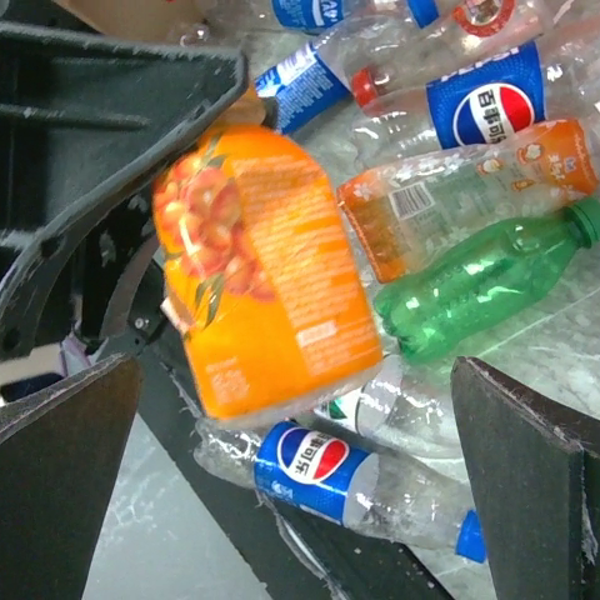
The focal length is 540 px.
How far ahead of the fingertips, along the approach axis, is the Pepsi bottle seen at (338, 469)? Reply in plain English. The Pepsi bottle seen at (338, 469) lies ahead of the gripper tips, along the gripper axis, by 7 cm.
Exercise: find the lateral displacement from the fingertips to the orange juice bottle seen at (258, 269). Reply in plain English. The side offset from the fingertips to the orange juice bottle seen at (258, 269) works out to 1 cm left.
so is the green bottle seen at (483, 269) left of the tool tip or what no
In which lateral direction, left or right, does the Pepsi bottle seen at (338, 469) sit relative to the gripper? Reply in plain English. Compared with the jaws, the Pepsi bottle seen at (338, 469) is off to the right.
What's the remaining forward stroke to the green bottle seen at (483, 269)? Reply in plain English. The forward distance from the fingertips along the approach axis to the green bottle seen at (483, 269) is 16 cm.
